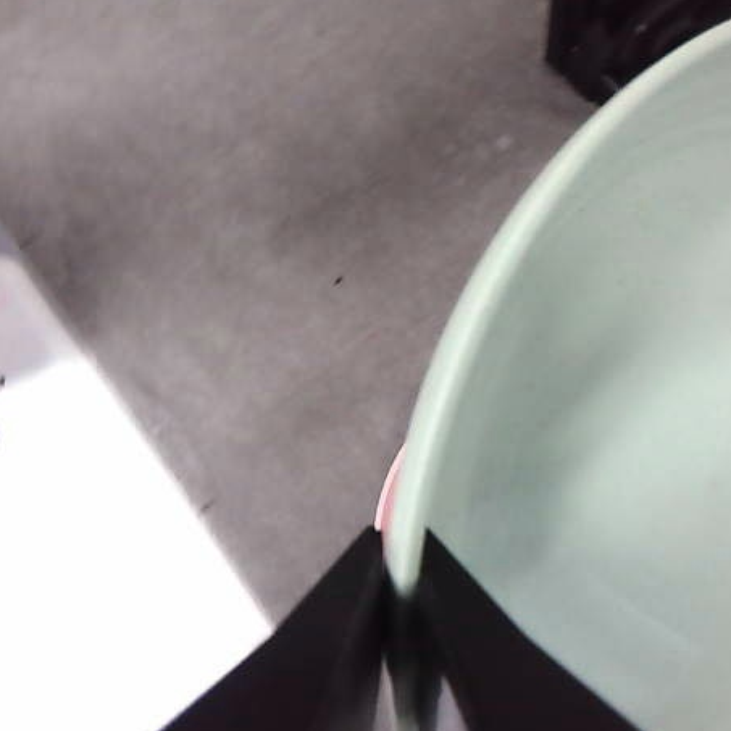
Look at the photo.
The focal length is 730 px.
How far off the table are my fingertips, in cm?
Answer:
approximately 29.3 centimetres
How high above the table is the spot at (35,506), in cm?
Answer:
approximately 0.0 centimetres
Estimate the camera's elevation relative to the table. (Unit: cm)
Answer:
approximately 41.9 centimetres
